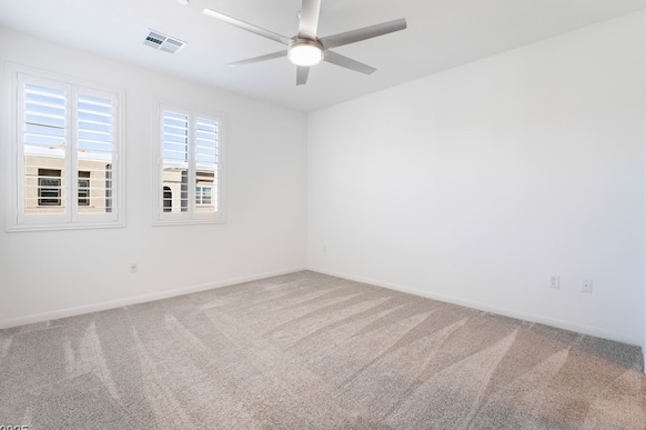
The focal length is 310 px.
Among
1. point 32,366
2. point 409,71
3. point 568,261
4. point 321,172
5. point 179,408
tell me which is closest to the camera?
point 179,408

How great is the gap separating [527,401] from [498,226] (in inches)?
75.4

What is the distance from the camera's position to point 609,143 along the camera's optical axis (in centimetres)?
275

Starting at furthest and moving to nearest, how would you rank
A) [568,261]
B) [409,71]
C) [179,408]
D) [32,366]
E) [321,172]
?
[321,172] → [409,71] → [568,261] → [32,366] → [179,408]

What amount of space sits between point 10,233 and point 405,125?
179 inches

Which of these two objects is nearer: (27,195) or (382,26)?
(382,26)

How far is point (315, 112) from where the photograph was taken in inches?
215

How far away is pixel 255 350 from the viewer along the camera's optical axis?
8.43 ft

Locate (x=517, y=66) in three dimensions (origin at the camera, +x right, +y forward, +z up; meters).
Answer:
(2.04, 3.22, 1.56)

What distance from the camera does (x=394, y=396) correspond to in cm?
198

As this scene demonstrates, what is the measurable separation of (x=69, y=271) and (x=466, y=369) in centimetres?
391

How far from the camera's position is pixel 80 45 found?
314cm

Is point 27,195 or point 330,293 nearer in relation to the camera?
point 27,195

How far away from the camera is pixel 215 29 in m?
2.84

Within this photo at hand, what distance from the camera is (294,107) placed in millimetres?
5230

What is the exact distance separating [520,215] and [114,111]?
4624 mm

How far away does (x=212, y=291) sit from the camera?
4219 millimetres

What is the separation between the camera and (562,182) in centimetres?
299

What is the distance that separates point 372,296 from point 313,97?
3.05 m

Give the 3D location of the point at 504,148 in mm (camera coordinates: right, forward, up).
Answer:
(1973, 3361, 729)

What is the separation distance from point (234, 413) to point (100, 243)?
273 cm

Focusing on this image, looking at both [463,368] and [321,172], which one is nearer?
[463,368]

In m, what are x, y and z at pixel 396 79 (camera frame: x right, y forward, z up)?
(0.97, 4.05, 1.79)
